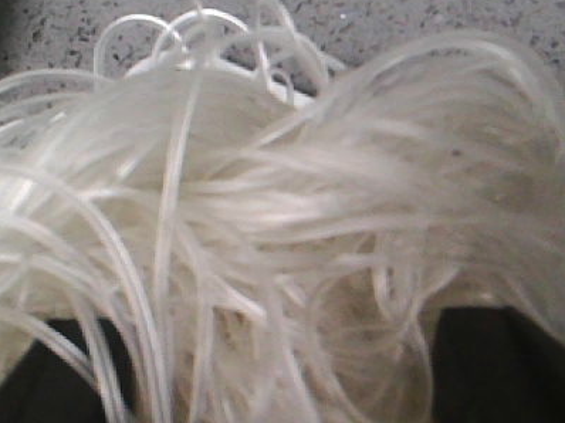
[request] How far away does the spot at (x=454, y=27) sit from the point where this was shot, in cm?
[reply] 19.3 centimetres.
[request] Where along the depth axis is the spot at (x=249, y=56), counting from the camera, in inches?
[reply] 7.7 inches.
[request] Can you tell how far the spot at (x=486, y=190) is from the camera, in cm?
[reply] 12.8 centimetres.
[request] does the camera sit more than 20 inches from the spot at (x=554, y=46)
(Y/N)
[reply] N.
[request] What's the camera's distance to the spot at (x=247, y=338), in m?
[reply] 0.109 metres.
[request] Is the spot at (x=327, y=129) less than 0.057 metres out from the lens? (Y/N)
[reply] N.
